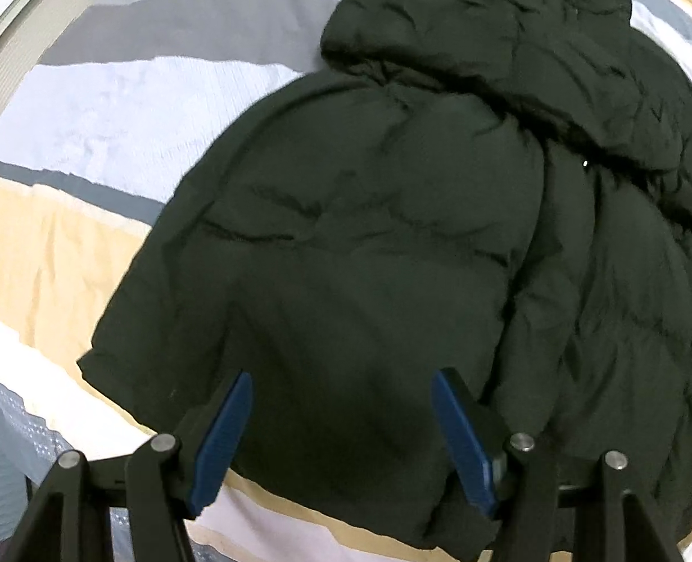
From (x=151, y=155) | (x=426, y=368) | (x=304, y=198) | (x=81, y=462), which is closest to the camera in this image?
(x=81, y=462)

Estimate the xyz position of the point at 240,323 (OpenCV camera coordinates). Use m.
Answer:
(-0.065, 0.026, 0.205)

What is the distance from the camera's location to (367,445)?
17.9cm

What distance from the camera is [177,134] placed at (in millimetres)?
291

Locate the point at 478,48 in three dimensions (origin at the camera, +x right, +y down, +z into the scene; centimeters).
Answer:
(10.8, -19.0, 21.9)

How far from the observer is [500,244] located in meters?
0.202

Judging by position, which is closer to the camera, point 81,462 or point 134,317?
point 81,462

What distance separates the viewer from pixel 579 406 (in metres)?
0.173

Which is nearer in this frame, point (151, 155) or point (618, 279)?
point (618, 279)

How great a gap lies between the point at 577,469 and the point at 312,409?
0.483 ft

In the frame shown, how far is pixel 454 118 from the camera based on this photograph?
221mm

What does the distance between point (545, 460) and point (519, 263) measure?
165 mm

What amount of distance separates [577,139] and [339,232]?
0.689ft

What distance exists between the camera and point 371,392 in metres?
0.185

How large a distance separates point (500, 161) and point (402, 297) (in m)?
0.119

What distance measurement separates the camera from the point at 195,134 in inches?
11.44

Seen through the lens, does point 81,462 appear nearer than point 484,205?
Yes

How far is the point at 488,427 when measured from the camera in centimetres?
8.1

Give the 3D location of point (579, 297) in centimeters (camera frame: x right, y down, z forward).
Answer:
(15.7, 1.1, 19.3)

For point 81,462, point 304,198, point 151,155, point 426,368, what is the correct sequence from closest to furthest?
point 81,462, point 426,368, point 304,198, point 151,155

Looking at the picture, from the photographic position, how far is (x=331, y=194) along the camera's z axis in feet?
0.730

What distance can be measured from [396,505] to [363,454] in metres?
0.041

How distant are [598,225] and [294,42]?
34.9 centimetres
